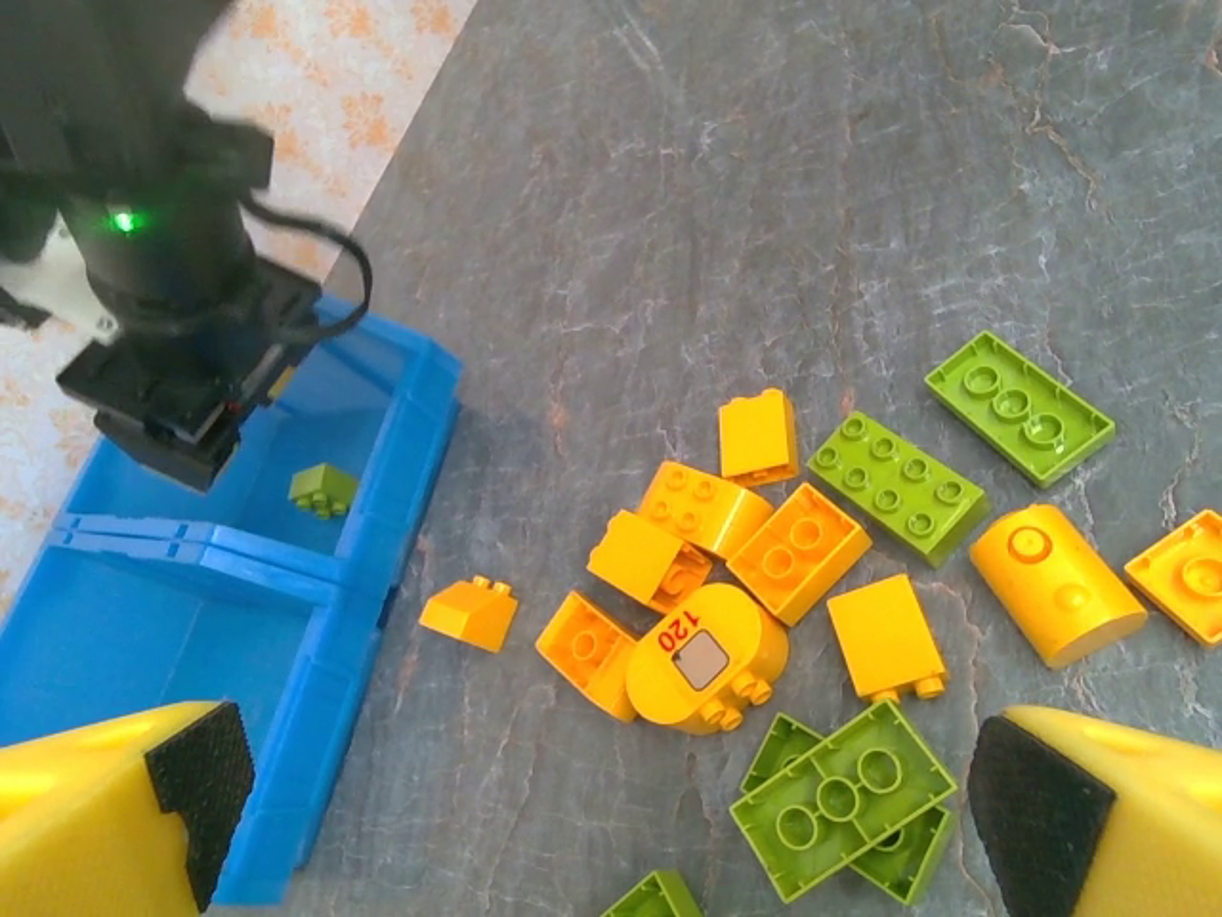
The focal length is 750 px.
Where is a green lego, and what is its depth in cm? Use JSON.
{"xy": [999, 392], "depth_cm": 29.2}
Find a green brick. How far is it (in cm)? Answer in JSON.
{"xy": [923, 501], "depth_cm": 28.3}
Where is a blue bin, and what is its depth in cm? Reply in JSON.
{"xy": [167, 593], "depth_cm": 53.0}
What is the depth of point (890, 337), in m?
0.343
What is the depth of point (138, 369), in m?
0.319
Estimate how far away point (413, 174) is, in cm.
67.7
